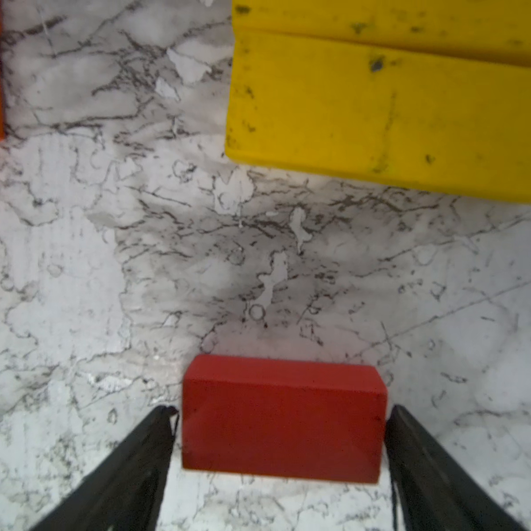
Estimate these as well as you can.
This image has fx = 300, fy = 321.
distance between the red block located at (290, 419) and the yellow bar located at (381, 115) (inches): 3.3
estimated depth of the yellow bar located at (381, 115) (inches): 3.0
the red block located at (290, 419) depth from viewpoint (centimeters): 8.9
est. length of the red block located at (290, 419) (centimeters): 6.0
